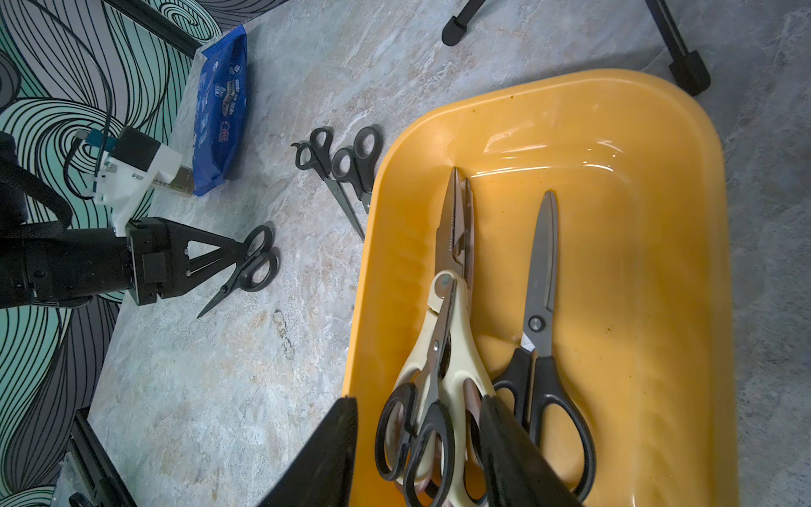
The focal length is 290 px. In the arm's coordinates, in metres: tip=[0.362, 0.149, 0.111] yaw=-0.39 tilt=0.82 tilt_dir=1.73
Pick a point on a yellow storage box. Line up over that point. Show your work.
Yellow storage box: pixel (649, 264)
Where the gripper would land: (478, 374)
Offset right in the picture ≈ 0.087 m
Offset up in the picture ≈ 0.055 m
Picture right, in the arm's axes = (cos(yaw), sin(yaw)) = (cos(-0.39), sin(-0.39)) = (0.925, -0.380)
Picture up, in the arm's axes = (-sin(yaw), cos(yaw)) = (0.380, 0.925)
Move = offset right * picture right + offset up * picture up = 0.087 * (0.925, -0.380) + 0.055 * (0.380, 0.925) = (0.101, 0.018) m
Goal = tip + move = (0.362, 0.149) + (0.101, 0.018) = (0.463, 0.167) m
Distance to move = sqrt(0.101^2 + 0.018^2) = 0.103 m
Lined up before the move (within 0.02 m)? 0.103 >= 0.02, so no
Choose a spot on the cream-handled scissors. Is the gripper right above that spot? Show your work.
Cream-handled scissors: pixel (456, 350)
Where the gripper would land: (478, 374)
Offset right in the picture ≈ -0.013 m
Offset up in the picture ≈ 0.010 m
Picture right, in the arm's axes = (cos(yaw), sin(yaw)) = (cos(-0.39), sin(-0.39)) = (0.925, -0.380)
Picture up, in the arm's axes = (-sin(yaw), cos(yaw)) = (0.380, 0.925)
Move = offset right * picture right + offset up * picture up = -0.013 * (0.925, -0.380) + 0.010 * (0.380, 0.925) = (-0.008, 0.014) m
Goal = tip + move = (0.362, 0.149) + (-0.008, 0.014) = (0.354, 0.163) m
Distance to move = sqrt((-0.008)^2 + 0.014^2) = 0.016 m
Lined up (within 0.02 m)? 0.016 < 0.02, so yes
